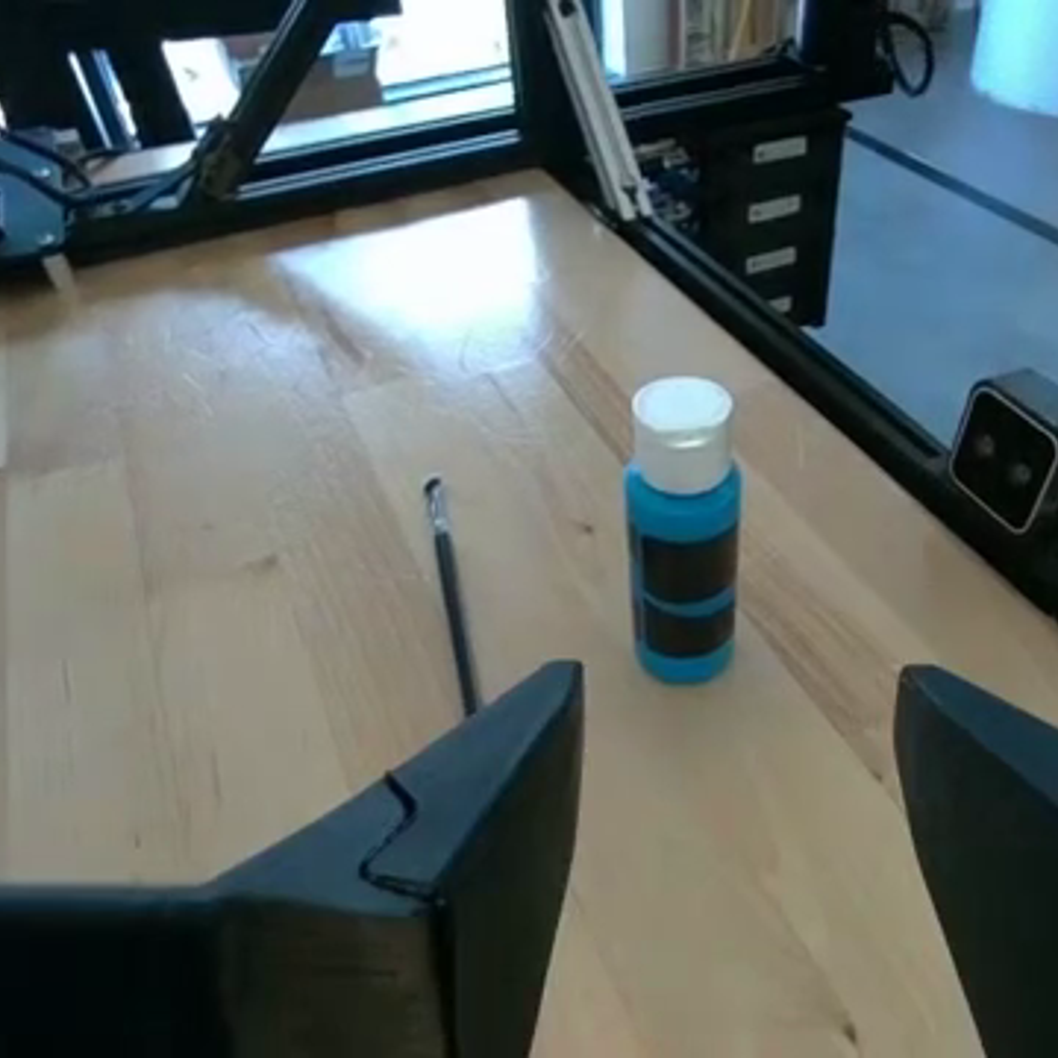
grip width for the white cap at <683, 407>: 0.025 metres
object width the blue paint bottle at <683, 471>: 0.030 metres
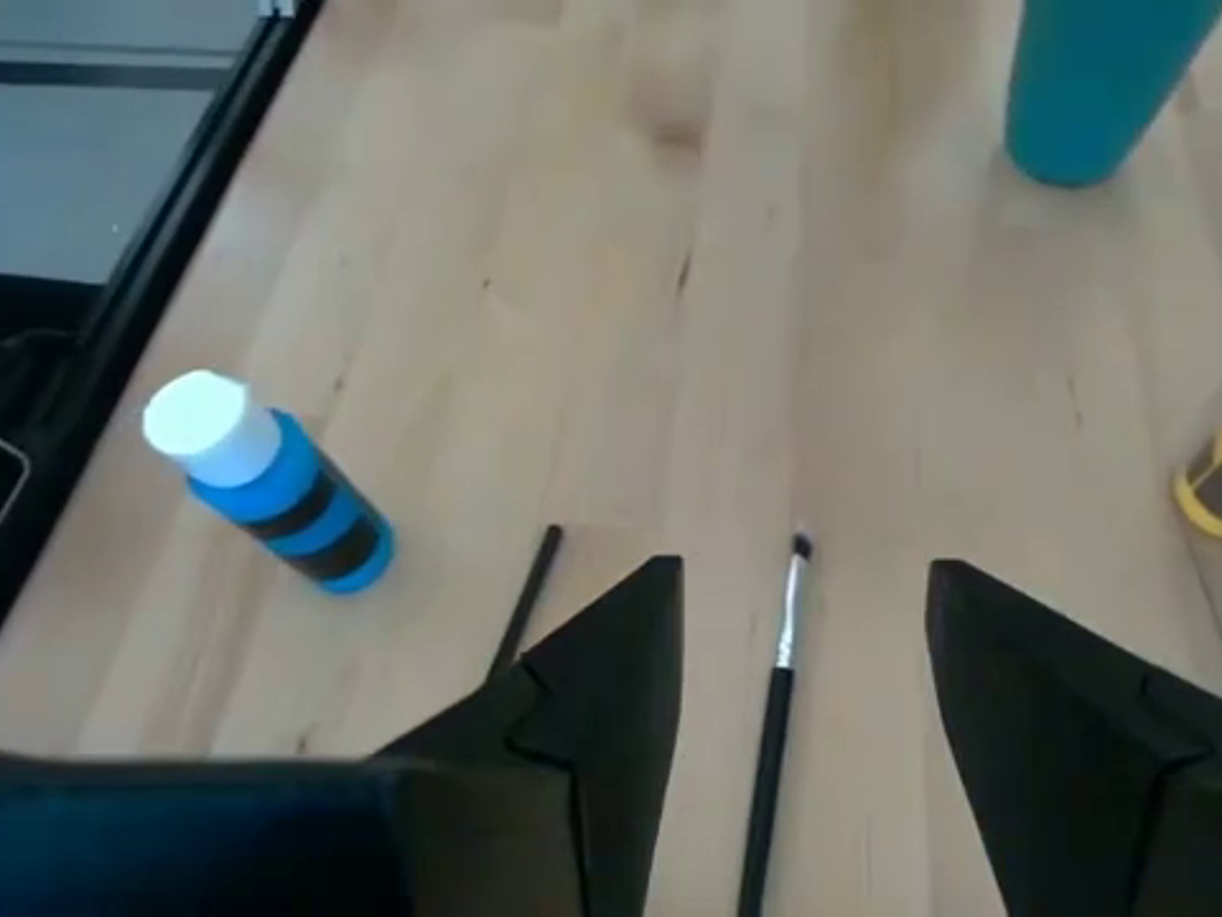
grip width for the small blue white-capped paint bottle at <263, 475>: 0.033 metres
